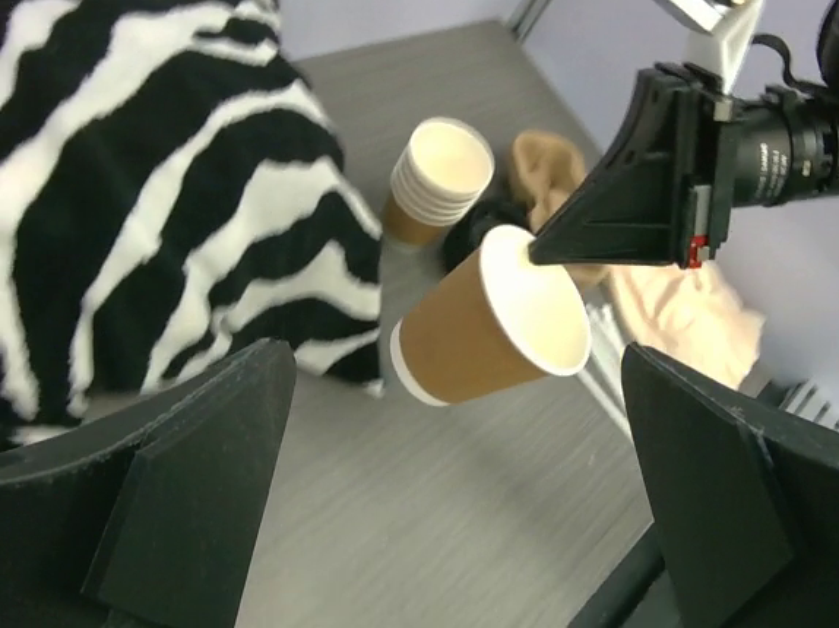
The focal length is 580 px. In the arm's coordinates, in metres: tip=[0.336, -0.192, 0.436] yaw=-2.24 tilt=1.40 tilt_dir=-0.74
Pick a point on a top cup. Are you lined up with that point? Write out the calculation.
Top cup: pixel (449, 159)
Spot straight below the gripper: (271, 523)
Error right in the picture ≈ 0.102 m
Error up in the picture ≈ 0.317 m
Picture right, in the arm's axes = (cos(yaw), sin(yaw)) = (cos(-2.24), sin(-2.24)) = (-0.620, -0.784)
Picture up, in the arm's axes = (-sin(yaw), cos(yaw)) = (0.784, -0.620)
Move = error right × picture right + error up × picture up = 0.102 × (-0.620, -0.784) + 0.317 × (0.784, -0.620) = (0.185, -0.277) m
Goal = tip + move = (0.336, -0.192) + (0.185, -0.277) = (0.521, -0.469) m
Distance to move = √(0.185² + (-0.277)²) = 0.333 m
Lined up (within 0.02 m)? 0.333 ≥ 0.02, so no
